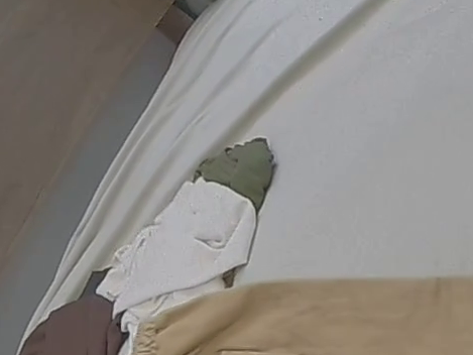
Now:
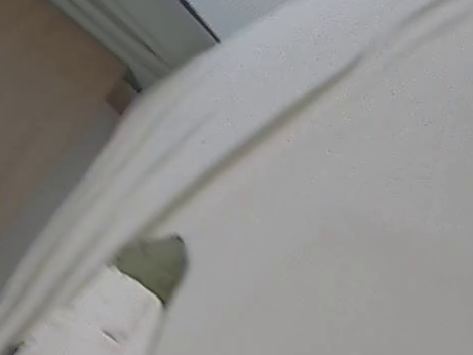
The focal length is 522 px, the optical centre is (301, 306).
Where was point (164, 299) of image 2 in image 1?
[256, 202]
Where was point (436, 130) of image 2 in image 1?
out of view
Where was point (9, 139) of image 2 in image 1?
[68, 75]
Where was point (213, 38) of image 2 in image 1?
out of view
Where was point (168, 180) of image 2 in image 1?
[242, 91]
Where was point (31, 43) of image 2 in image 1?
out of view
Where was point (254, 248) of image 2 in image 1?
[350, 140]
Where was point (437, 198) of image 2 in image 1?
out of view
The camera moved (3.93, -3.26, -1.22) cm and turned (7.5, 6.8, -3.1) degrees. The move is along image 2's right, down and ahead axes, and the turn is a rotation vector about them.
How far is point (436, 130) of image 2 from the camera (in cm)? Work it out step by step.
Match in image 1: out of view, so can't triangulate
Depth ≈ 42.6 cm
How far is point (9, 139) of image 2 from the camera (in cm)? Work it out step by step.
Match in image 1: (68, 75)
Lens distortion: too large to triangulate
Depth ≈ 106.6 cm
